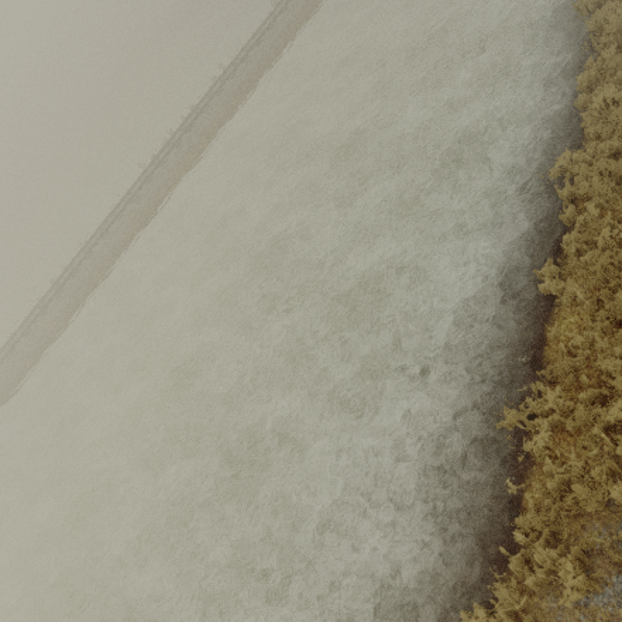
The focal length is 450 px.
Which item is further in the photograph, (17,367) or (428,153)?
(17,367)

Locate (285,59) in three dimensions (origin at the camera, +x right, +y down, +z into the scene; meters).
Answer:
(-1.52, -15.14, 26.44)

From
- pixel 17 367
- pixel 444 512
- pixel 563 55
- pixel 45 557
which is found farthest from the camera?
pixel 17 367

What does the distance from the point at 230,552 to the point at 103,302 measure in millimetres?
18418

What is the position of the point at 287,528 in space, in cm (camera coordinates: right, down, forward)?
(-51, 468, 1006)

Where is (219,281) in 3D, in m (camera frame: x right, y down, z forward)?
(-3.58, -1.21, 17.75)

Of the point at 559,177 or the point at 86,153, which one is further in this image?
the point at 86,153

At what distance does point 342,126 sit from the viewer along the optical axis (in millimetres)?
17726

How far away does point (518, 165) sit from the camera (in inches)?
422

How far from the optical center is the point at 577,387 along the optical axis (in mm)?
7397

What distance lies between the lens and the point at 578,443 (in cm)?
700

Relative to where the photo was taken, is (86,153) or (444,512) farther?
(86,153)

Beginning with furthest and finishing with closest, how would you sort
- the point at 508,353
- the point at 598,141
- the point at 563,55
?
the point at 563,55 → the point at 598,141 → the point at 508,353

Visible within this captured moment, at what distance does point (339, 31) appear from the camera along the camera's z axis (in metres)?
23.3

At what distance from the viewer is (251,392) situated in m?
13.1

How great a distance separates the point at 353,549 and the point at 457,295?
5.60 m

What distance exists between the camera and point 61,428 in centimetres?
2045

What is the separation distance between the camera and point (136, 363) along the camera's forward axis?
62.1 feet

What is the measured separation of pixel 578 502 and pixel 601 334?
2.80m

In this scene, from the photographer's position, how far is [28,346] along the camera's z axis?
84.7 ft

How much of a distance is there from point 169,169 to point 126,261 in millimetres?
6003
